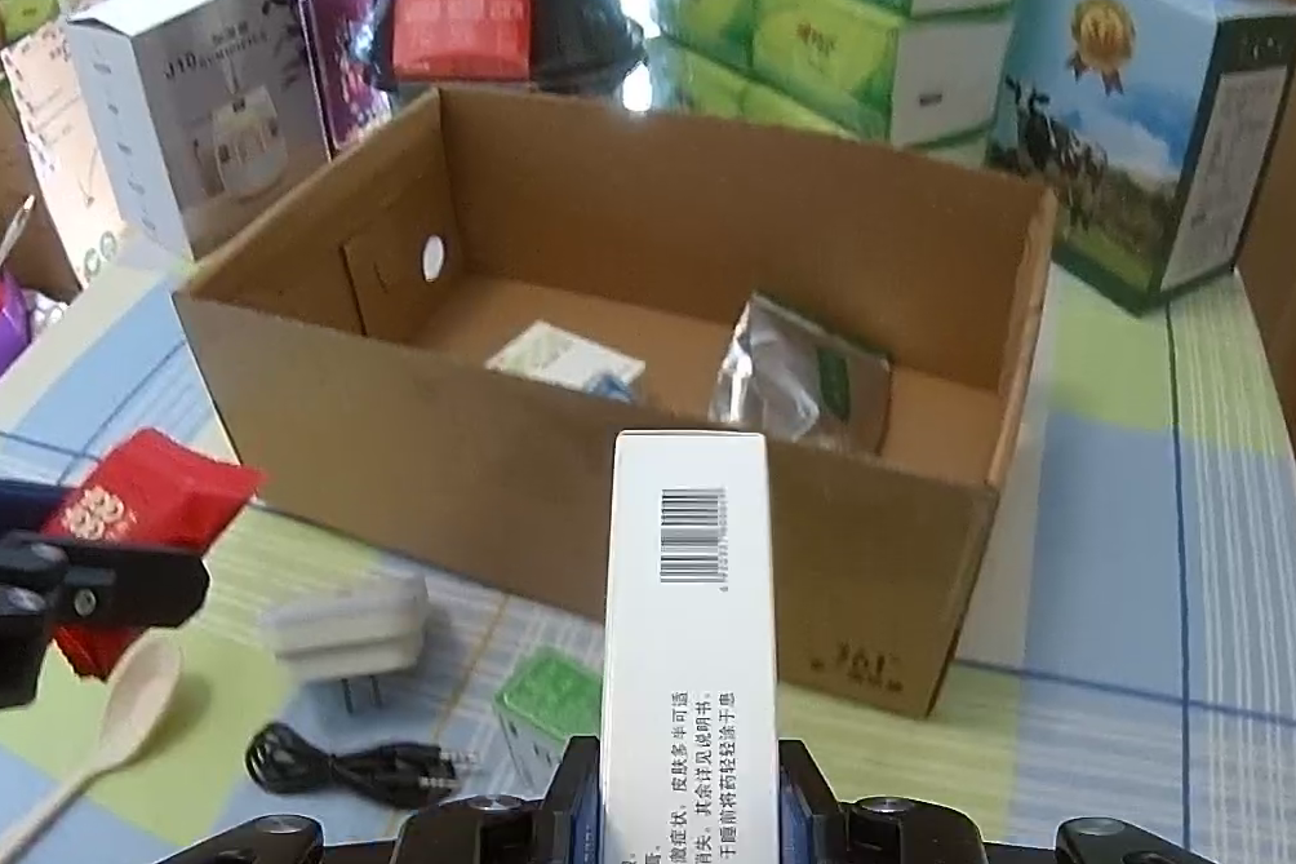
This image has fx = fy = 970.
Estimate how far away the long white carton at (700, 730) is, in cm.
13.0
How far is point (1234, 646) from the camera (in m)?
0.39
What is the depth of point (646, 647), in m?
0.13
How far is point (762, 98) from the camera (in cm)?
57.7
